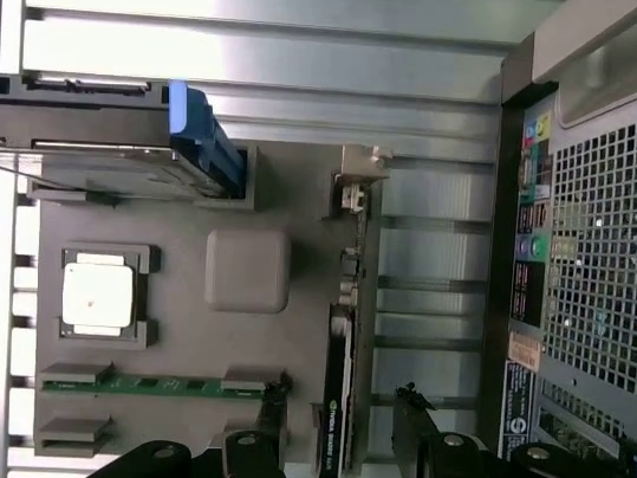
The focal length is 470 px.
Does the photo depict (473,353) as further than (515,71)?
Yes

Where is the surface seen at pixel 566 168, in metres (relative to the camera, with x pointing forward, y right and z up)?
(0.244, 0.130, 0.037)

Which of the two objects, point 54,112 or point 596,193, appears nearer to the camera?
point 54,112

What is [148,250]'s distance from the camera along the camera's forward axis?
11.27 inches

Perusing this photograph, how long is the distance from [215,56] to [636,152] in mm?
245

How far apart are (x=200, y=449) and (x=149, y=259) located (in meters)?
0.128

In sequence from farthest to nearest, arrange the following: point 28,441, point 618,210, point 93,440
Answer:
point 28,441
point 93,440
point 618,210

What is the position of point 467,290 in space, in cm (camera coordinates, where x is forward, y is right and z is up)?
(31.1, 10.0, -3.5)

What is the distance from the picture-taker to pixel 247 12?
12.18 inches

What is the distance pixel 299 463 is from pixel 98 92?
0.253 metres

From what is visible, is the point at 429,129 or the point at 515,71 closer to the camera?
the point at 515,71

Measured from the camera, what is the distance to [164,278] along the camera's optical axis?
0.981 feet

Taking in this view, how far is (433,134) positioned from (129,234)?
0.685 feet

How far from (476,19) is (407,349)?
225 millimetres

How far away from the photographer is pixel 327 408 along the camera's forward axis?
228mm

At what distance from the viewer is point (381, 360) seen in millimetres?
310

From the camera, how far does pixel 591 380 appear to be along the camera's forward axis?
208 mm

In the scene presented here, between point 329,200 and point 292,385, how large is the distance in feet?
0.413

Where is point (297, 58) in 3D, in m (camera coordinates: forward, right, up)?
(0.310, -0.014, 0.118)

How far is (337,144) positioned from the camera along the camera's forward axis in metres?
0.304

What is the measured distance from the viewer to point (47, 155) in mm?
160

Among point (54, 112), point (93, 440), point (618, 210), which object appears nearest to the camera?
point (54, 112)

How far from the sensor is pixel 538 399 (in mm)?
289
